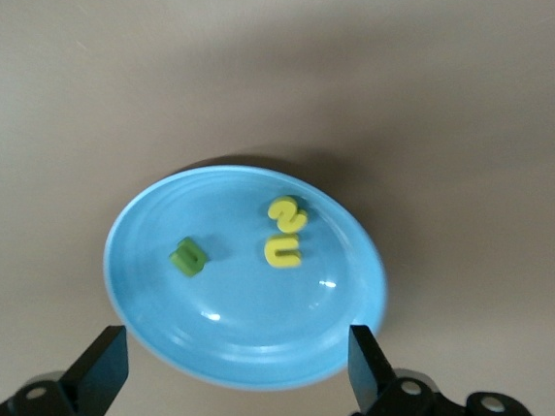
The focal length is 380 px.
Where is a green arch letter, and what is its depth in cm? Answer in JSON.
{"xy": [189, 256], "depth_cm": 26.0}
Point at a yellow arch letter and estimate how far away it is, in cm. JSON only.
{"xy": [281, 250], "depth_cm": 26.1}
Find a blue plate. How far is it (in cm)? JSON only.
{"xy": [242, 343], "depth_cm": 30.4}
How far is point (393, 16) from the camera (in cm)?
19.6
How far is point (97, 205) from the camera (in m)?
0.270
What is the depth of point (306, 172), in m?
0.240
